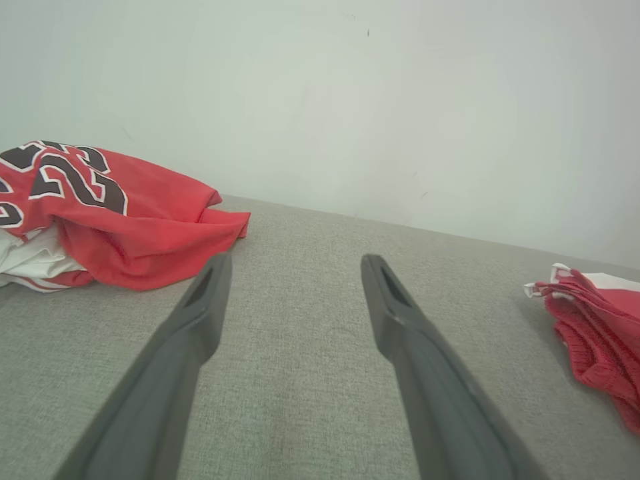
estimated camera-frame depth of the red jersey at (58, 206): 18.2 cm.
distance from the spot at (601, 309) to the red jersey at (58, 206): 39.9 cm.
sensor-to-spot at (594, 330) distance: 27.3 cm.
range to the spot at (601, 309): 26.6 cm.
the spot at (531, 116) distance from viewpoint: 60.8 cm.
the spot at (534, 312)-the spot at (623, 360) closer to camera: The spot at (623, 360).
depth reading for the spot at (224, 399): 19.2 cm.
